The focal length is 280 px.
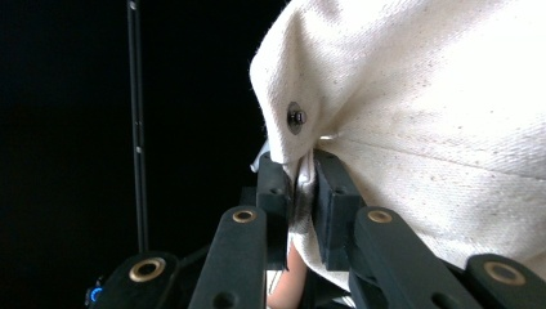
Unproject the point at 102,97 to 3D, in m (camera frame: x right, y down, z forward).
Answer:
(-0.615, -0.211, 1.008)

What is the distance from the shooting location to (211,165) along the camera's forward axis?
1242 millimetres

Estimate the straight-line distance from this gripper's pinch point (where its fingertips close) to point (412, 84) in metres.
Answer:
0.053

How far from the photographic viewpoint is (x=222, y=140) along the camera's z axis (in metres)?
1.233

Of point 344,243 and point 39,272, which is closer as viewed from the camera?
point 344,243

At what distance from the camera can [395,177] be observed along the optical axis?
0.095 metres

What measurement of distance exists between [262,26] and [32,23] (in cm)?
79.0

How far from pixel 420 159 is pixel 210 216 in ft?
4.207

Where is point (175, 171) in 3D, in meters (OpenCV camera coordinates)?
(-0.406, 0.070, 1.181)

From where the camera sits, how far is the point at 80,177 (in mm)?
1041

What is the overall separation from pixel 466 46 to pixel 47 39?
119.2 centimetres

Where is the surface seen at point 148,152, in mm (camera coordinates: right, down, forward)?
(-494, -11, 1119)

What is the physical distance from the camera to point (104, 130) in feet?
3.403

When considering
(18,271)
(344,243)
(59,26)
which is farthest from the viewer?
(18,271)

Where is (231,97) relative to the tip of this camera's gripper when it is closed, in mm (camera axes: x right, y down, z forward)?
(-184, -258, 1089)

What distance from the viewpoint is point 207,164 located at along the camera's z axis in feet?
4.045

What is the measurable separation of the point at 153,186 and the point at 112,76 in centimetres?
44.9

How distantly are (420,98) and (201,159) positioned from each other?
3.866 ft

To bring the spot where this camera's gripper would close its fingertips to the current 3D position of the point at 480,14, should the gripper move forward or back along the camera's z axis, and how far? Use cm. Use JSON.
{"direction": "back", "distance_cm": 3.2}

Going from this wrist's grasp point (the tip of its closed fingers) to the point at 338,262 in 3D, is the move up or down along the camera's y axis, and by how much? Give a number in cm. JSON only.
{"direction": "down", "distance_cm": 2.3}

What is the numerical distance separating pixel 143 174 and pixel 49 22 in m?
0.591

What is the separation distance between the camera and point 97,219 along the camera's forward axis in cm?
110.0

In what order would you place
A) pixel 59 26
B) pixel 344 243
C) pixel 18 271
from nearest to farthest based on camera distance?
pixel 344 243, pixel 59 26, pixel 18 271

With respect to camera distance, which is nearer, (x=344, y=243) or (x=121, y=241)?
(x=344, y=243)

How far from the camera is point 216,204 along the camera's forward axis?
1295 mm

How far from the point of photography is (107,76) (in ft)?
3.275
